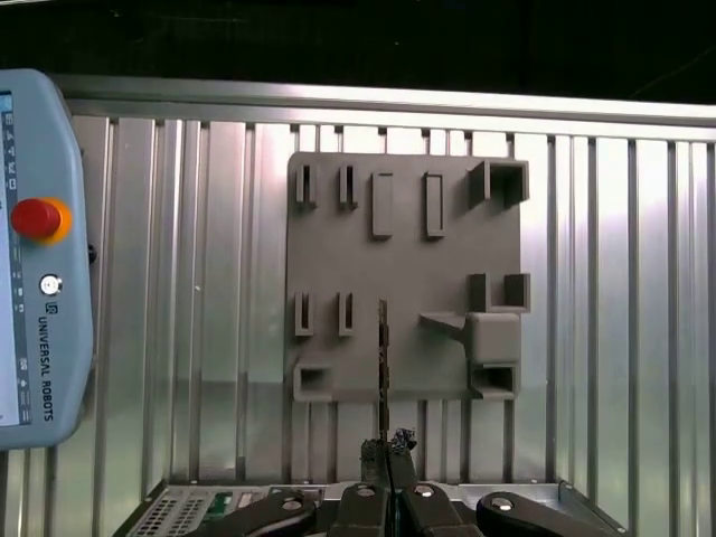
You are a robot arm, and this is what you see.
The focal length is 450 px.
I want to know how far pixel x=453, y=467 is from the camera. approx. 39.3cm
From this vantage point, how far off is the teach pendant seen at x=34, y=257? approx. 33.6cm
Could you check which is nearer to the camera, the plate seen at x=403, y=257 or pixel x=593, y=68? the plate seen at x=403, y=257
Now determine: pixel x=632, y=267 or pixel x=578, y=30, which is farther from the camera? pixel x=578, y=30
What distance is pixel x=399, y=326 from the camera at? approx. 38.8cm
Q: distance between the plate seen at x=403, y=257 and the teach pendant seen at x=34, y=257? approx. 29.3cm
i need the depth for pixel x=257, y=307 approx. 38.7cm
